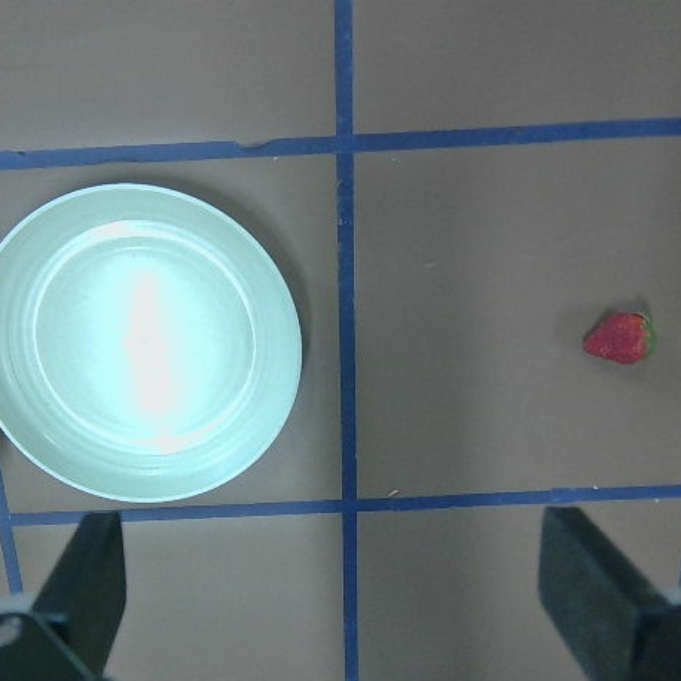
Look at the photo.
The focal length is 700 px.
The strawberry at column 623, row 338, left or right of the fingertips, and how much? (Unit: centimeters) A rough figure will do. 19 centimetres right or so.
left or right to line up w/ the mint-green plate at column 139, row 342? For the mint-green plate at column 139, row 342, it's left.
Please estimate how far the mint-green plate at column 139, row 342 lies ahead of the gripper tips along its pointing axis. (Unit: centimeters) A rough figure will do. Estimated 27 centimetres.
